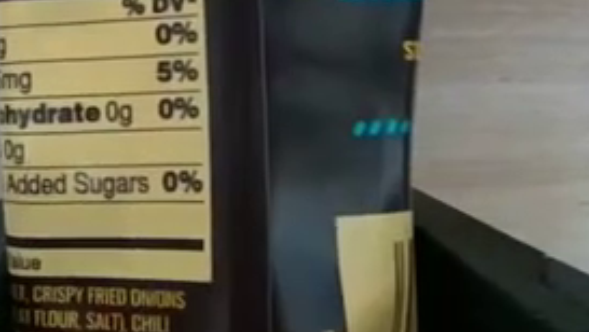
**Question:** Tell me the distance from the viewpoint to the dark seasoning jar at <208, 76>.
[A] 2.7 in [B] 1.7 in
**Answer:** A

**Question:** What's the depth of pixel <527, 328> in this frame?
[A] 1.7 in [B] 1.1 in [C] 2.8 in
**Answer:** C

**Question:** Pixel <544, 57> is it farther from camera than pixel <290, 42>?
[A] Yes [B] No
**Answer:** A

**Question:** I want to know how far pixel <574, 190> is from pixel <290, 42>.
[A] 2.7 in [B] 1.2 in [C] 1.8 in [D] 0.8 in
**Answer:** A

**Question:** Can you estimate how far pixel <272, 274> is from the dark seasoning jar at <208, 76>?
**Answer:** 0.8 in.

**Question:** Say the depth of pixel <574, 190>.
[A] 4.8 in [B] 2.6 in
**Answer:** A

